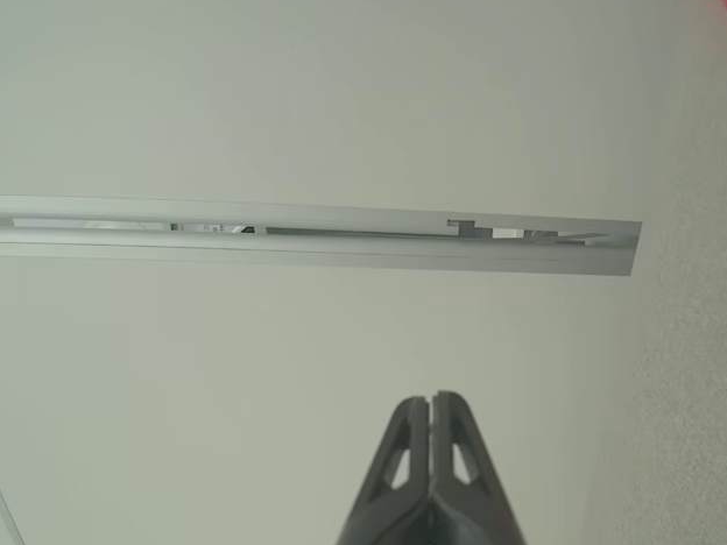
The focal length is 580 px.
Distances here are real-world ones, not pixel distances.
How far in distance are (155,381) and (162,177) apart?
0.29 metres

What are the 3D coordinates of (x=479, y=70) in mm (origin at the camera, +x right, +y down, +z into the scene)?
(137, -234, 700)

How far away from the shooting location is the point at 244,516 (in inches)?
36.01

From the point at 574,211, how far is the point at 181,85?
0.50 meters

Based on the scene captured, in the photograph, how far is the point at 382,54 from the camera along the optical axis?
0.71m

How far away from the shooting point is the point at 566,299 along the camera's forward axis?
0.76 metres

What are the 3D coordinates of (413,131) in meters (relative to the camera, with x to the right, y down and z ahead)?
(0.062, -0.170, 0.727)

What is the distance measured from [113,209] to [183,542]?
550 mm

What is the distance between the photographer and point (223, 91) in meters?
0.73

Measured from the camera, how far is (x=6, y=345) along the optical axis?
0.86m

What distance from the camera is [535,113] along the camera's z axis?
0.70m

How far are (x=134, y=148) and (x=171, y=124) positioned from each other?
5.8 cm

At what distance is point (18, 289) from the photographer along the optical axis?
0.83 m

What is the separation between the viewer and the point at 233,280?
2.626 feet

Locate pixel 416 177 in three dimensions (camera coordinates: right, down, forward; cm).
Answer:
(6.8, -11.7, 74.1)

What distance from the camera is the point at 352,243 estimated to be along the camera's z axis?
773 mm

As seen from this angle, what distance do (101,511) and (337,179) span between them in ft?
2.19

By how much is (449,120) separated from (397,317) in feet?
0.85
